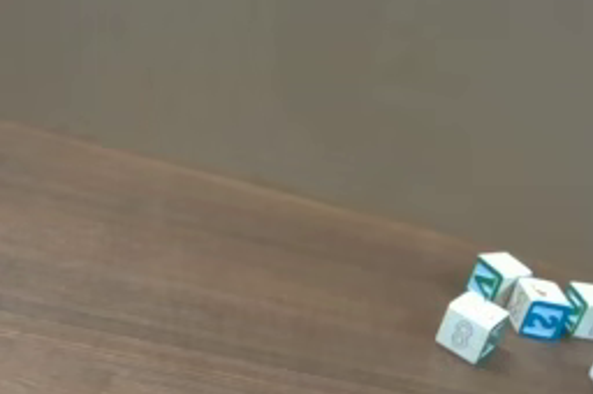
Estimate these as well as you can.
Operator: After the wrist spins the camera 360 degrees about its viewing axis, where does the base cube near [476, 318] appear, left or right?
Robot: right
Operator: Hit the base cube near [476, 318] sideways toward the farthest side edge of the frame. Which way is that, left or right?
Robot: left
